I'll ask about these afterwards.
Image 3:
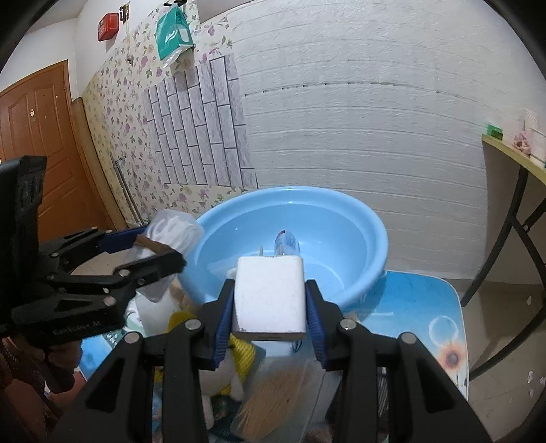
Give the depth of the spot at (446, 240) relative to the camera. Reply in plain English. Looks like 632 mm.
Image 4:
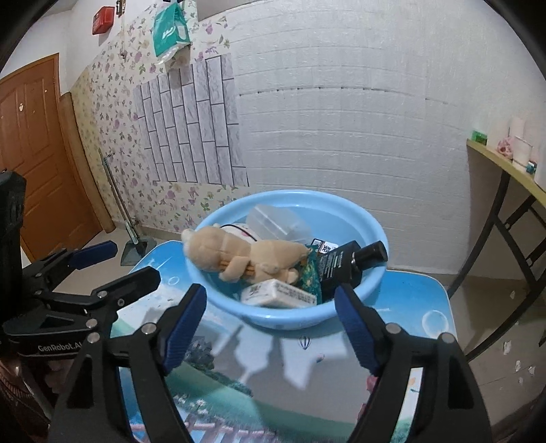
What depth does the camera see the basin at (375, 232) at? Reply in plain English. Close to 244 mm.
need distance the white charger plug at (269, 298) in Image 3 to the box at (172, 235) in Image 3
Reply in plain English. ~100 mm
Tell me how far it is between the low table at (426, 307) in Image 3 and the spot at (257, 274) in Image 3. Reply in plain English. Just about 251 mm.
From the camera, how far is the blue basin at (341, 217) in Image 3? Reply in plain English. It's roughly 281 mm from the lens.
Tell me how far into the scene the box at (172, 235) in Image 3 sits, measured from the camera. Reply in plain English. Somewhere near 158 mm.
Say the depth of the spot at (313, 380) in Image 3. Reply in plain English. The camera is 171 mm from the spot at (313, 380) in Image 3.
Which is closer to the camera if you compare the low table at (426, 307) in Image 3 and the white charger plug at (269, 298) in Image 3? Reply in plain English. the white charger plug
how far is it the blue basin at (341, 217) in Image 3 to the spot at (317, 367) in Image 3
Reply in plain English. About 196 mm, straight-line.
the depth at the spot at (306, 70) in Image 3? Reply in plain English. That's 526 mm.
